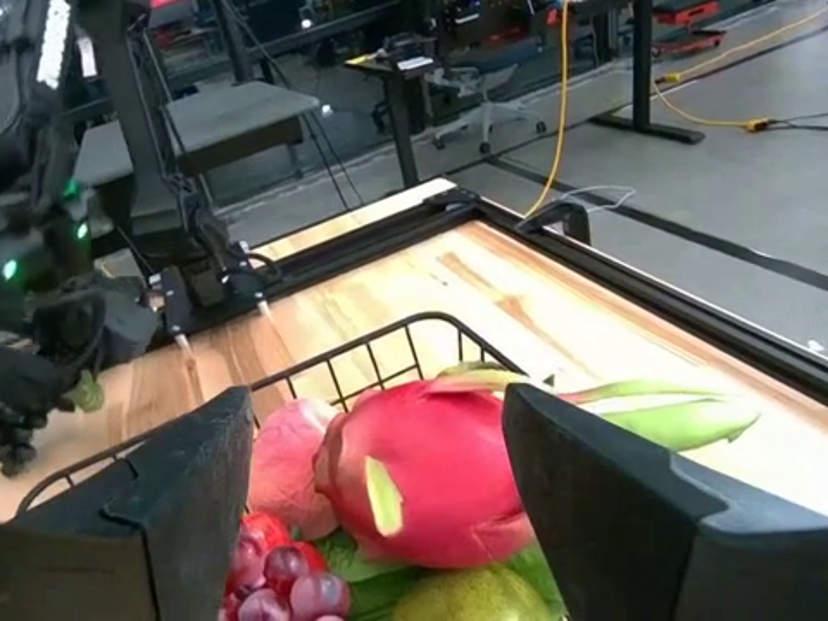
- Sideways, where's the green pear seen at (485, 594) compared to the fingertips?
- Maybe 0.058 meters to the right.
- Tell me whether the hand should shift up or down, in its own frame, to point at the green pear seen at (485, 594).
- It's down.
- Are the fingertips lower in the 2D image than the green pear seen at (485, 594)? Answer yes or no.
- No.
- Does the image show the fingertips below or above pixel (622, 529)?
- In the image, the fingertips are above pixel (622, 529).
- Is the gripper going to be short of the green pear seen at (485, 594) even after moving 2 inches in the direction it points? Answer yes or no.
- yes
